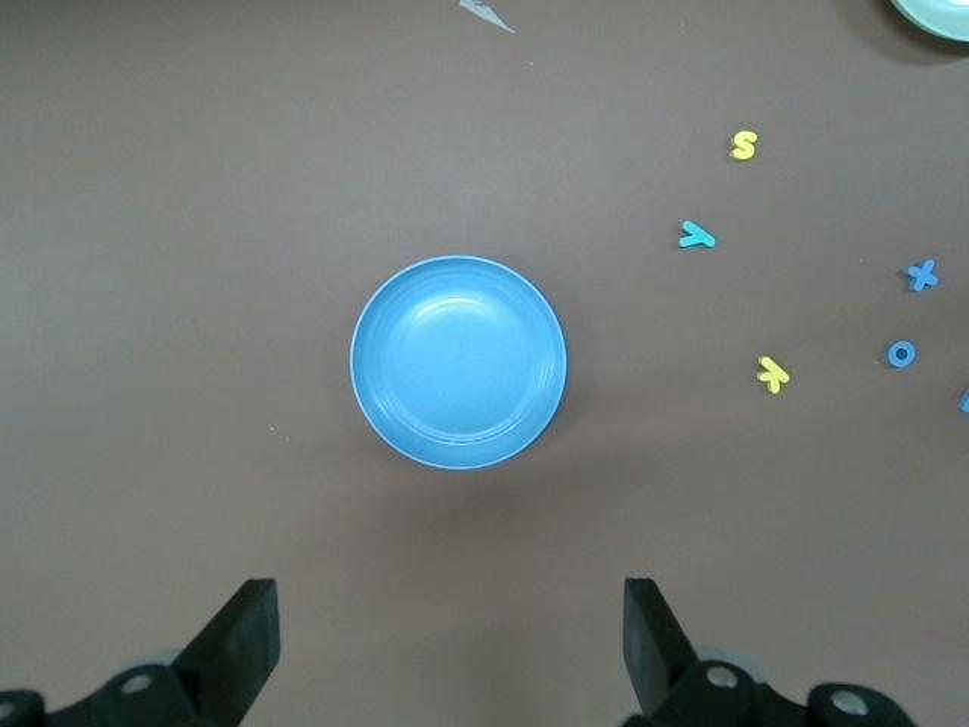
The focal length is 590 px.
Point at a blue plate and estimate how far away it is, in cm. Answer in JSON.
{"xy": [459, 344], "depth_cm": 55.0}
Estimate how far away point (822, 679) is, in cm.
60.5
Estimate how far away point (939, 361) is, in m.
0.556
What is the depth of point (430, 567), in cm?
59.0
